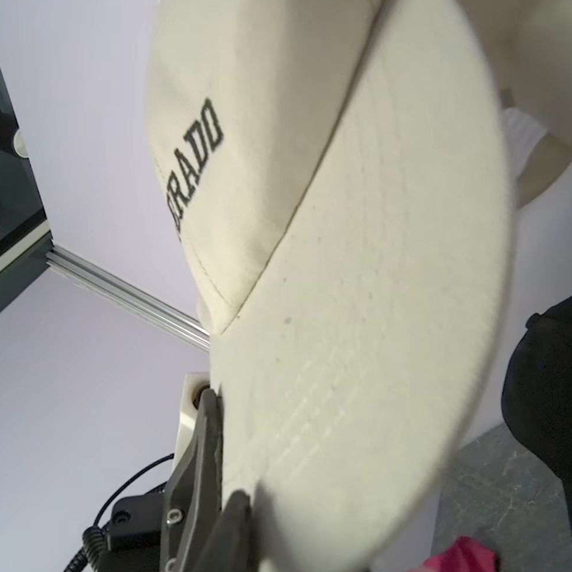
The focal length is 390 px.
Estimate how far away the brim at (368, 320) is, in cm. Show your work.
Physical size ≈ 9.0 cm
Edge pixels: (257, 548), (489, 76)
Size in pixels = √((489 − 257)² + (548 − 76)²) = 526 px
Distance = focal length × physical size ÷ size in pixels = 390 × 9.0 ÷ 526 = 6.7 cm
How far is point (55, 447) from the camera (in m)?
0.699
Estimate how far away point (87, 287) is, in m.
0.887
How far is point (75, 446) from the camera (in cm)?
70.3
